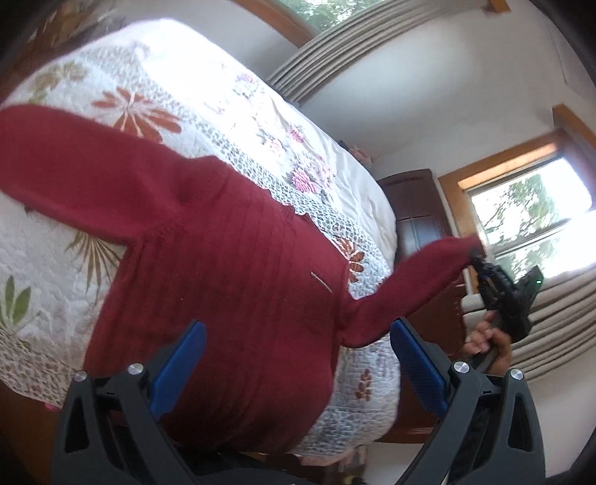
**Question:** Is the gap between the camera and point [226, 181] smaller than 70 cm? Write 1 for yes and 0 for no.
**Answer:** 1

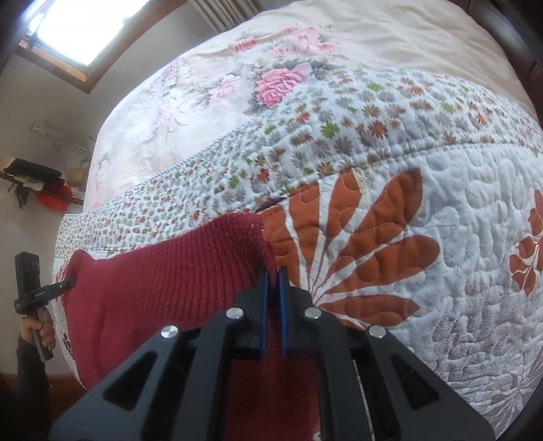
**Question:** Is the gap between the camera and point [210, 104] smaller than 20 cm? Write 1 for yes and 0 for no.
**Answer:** 0

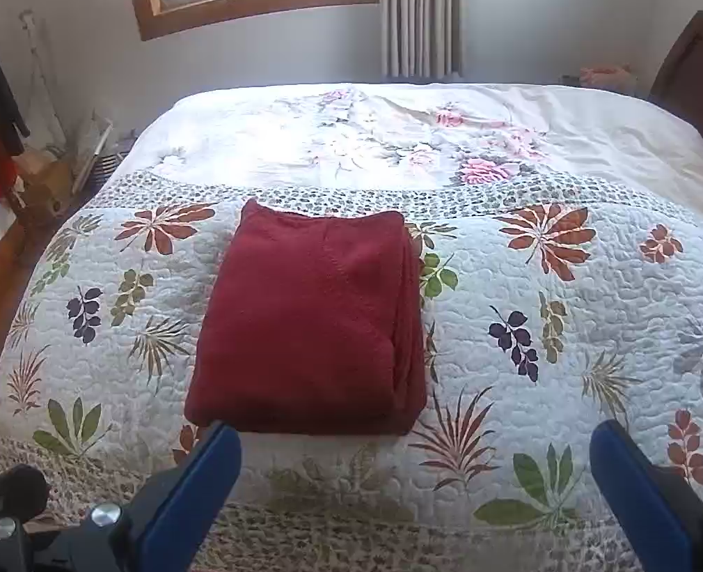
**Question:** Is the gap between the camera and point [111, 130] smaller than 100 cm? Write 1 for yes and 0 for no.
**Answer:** 0

